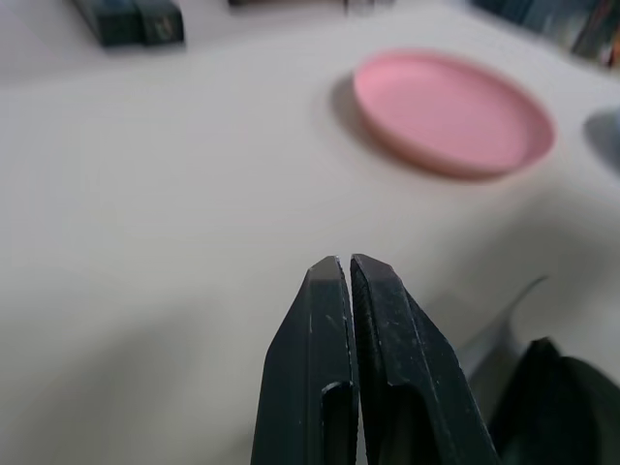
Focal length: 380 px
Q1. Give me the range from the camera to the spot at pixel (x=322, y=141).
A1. 31.2 cm

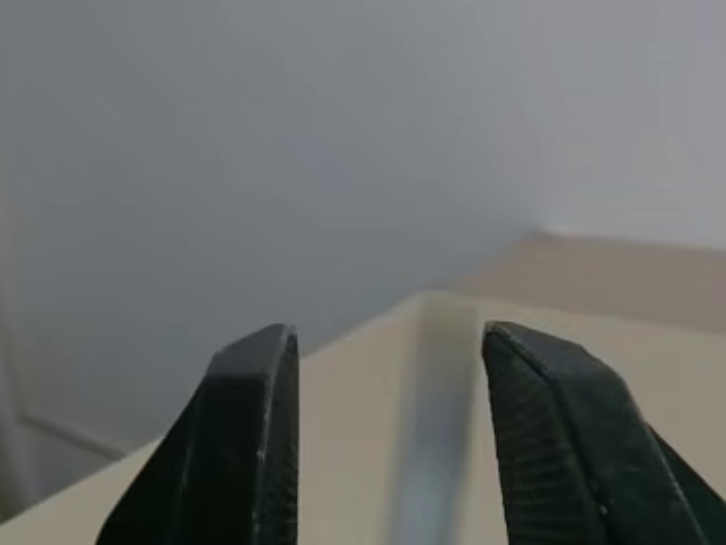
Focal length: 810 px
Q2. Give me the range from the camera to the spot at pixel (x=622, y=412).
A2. 7.4 cm

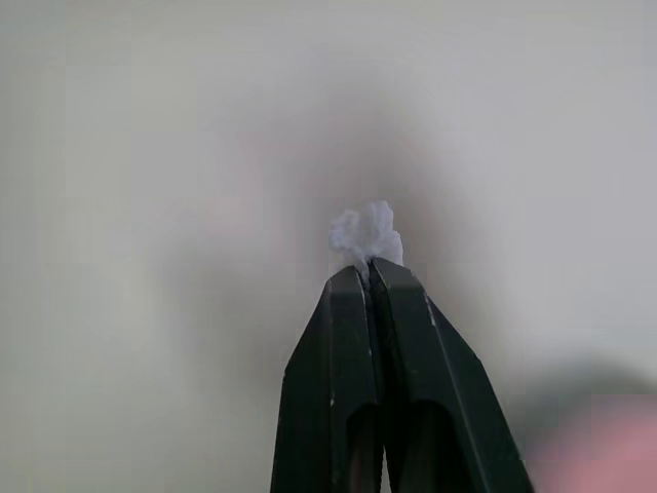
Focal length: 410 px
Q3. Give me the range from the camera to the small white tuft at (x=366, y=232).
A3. 9.9 cm

